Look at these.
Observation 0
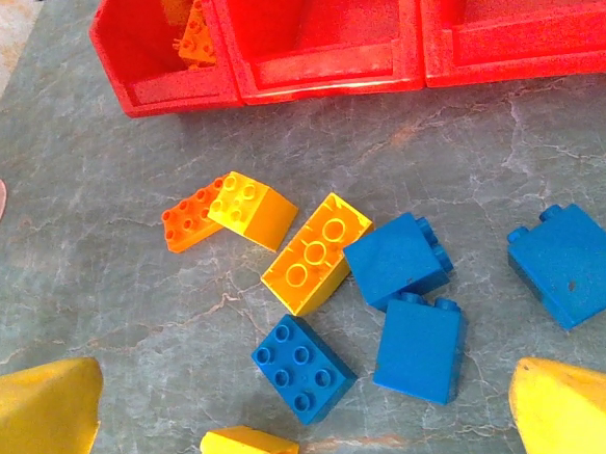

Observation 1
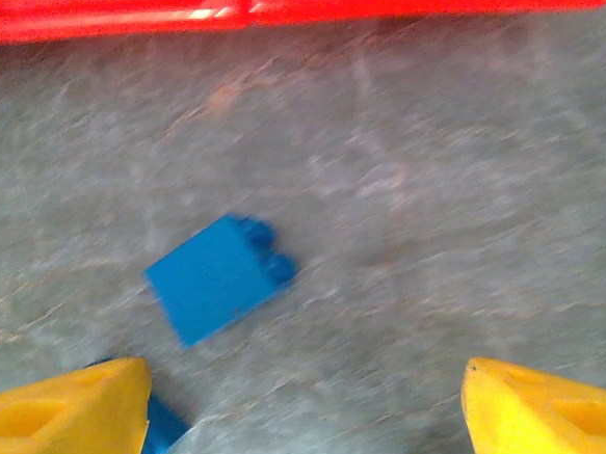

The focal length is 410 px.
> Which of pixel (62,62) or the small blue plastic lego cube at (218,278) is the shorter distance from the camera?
The small blue plastic lego cube at (218,278).
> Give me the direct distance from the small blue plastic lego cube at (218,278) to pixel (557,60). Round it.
15 cm.
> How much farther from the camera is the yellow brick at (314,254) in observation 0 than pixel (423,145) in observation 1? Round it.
7 cm.
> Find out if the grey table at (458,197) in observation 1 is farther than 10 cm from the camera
Yes.
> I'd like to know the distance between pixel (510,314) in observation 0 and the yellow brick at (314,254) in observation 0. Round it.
10 cm.
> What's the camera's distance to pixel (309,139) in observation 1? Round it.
17 cm.
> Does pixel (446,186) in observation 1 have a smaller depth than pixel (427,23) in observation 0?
Yes.
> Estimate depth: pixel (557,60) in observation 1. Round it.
15 cm.
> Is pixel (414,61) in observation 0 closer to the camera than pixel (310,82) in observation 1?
No.
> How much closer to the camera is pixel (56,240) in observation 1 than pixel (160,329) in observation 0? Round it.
10 cm.
